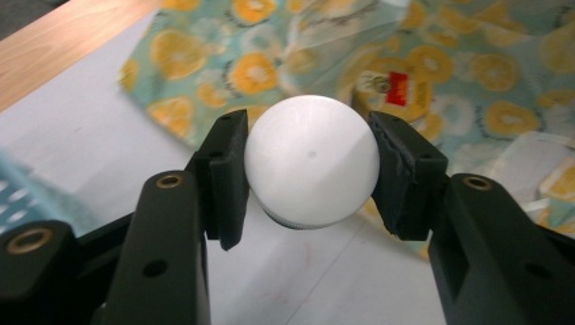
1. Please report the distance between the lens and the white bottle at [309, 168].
78 mm
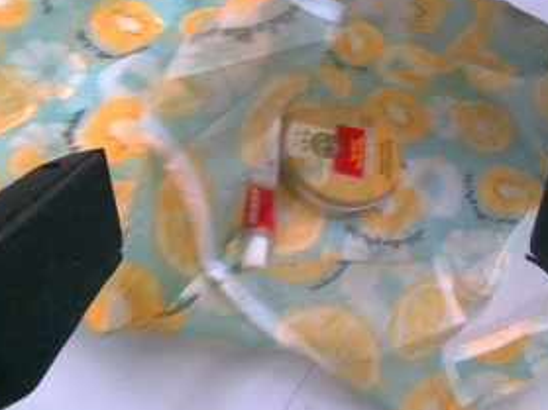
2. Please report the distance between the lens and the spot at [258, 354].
210 mm
